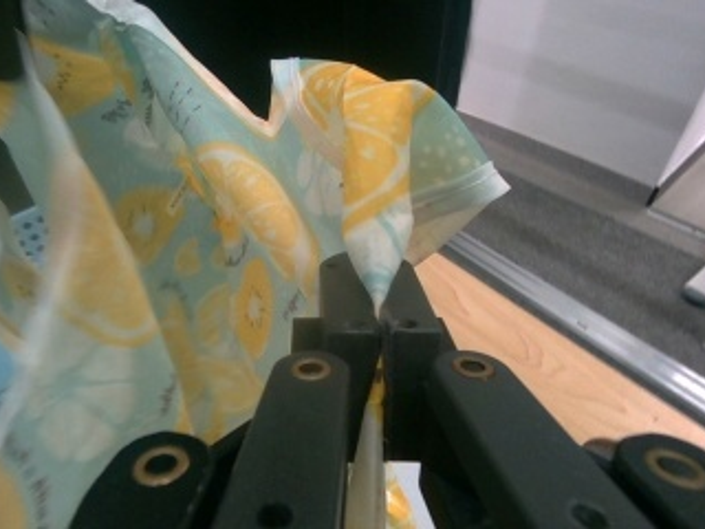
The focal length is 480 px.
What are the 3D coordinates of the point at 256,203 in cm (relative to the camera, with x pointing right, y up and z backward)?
(-3.0, 1.9, -14.9)

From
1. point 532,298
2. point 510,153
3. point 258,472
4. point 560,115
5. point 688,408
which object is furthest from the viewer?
point 510,153

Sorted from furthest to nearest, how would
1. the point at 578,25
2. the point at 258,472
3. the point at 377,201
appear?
the point at 578,25 → the point at 377,201 → the point at 258,472

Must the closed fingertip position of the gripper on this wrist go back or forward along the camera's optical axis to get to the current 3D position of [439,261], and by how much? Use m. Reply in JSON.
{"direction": "forward", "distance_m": 0.443}

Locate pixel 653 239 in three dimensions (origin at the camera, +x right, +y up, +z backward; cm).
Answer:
(88.3, 7.5, -147.0)

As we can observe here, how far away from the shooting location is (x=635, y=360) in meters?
1.179

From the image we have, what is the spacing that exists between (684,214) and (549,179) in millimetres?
398

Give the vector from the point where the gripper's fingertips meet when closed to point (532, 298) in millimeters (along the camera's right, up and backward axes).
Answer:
(476, -83, -1202)

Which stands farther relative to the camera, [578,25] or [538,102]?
[538,102]

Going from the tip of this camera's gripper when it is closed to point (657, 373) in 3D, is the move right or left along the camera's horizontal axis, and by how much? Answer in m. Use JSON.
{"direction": "right", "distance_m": 0.703}

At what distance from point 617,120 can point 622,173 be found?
17.3cm

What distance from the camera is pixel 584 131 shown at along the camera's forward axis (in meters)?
1.597

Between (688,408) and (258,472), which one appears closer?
(258,472)

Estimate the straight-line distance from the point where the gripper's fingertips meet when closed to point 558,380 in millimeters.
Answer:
391

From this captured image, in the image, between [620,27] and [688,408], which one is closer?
[688,408]

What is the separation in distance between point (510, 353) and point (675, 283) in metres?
1.144

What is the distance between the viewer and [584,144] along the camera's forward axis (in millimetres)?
1619

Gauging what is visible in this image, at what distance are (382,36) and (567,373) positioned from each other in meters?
1.170

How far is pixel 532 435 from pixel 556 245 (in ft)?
4.967

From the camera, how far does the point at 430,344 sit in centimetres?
8.1

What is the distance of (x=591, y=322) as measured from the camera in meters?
1.255

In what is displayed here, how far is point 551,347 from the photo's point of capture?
470 mm

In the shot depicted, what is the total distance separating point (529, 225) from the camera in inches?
59.96

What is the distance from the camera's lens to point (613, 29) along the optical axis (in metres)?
1.390

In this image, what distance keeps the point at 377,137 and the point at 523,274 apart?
4.426ft

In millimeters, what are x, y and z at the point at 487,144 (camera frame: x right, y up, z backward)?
(505, 452, -1837)

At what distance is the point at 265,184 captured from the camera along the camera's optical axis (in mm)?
151
